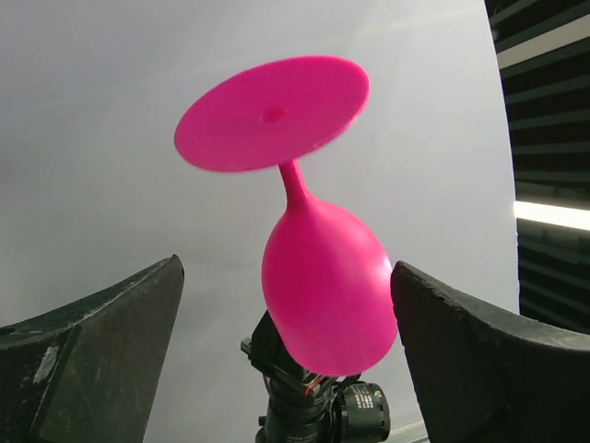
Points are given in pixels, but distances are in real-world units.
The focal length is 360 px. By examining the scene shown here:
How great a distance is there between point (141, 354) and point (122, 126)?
0.576 metres

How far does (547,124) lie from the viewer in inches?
86.00

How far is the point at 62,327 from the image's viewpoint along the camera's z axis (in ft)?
0.260

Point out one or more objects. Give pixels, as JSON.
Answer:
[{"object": "pink glass", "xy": [323, 286]}]

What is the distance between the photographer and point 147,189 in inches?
24.30

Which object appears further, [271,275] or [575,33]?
[575,33]

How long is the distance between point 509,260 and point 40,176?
86.2cm

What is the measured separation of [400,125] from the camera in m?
0.631

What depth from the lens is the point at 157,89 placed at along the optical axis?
0.598 metres

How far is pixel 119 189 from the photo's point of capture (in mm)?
612

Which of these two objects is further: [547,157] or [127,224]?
[547,157]

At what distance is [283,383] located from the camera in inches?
11.53

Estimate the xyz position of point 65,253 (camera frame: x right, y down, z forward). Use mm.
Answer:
(-382, 50, 615)

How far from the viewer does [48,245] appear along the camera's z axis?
0.609 metres

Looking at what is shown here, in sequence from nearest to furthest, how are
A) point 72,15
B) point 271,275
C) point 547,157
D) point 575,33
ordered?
1. point 271,275
2. point 72,15
3. point 575,33
4. point 547,157

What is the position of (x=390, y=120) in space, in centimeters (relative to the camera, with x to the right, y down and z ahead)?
(17.8, -18.0, 62.8)

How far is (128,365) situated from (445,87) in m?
0.676

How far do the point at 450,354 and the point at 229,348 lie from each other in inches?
24.64
